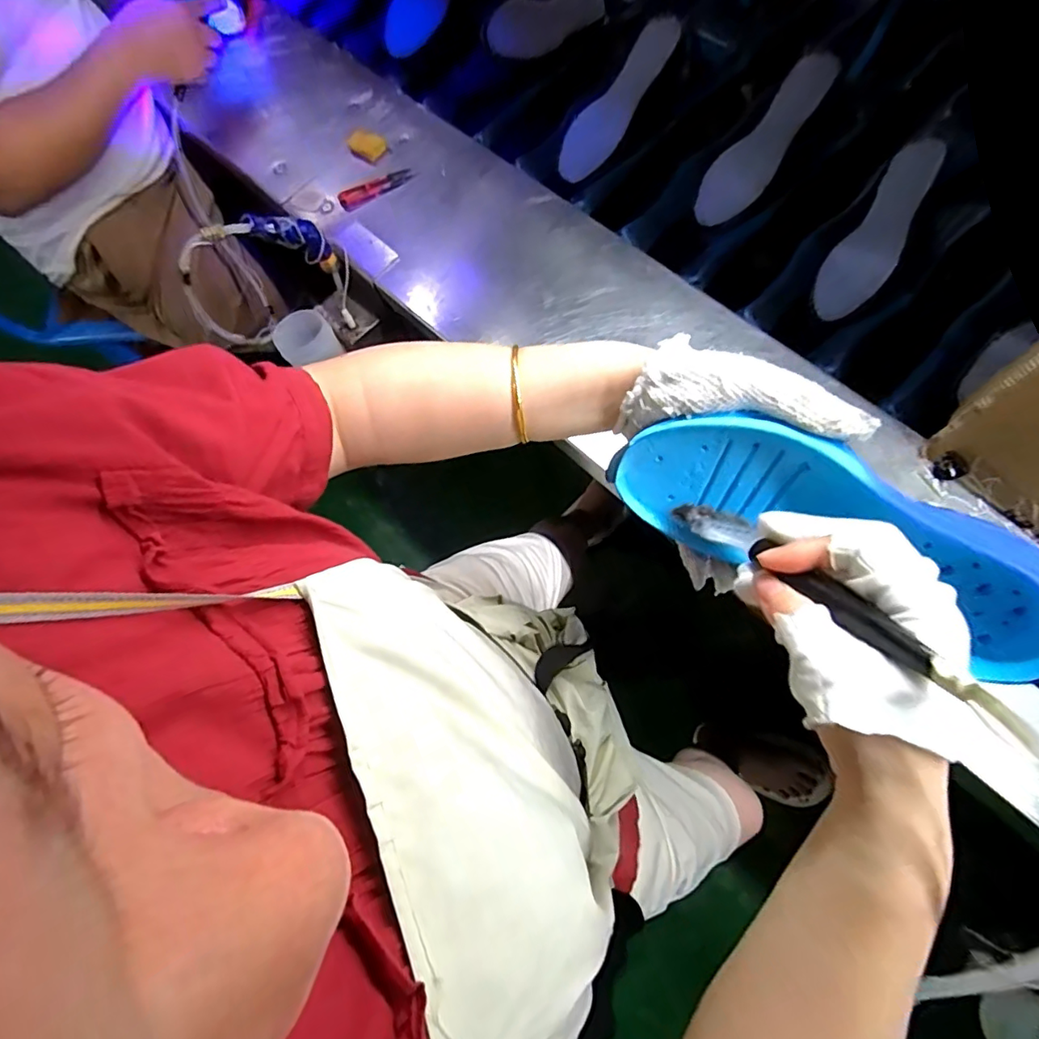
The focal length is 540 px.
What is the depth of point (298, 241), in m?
0.617
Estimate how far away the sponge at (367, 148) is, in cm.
73.7
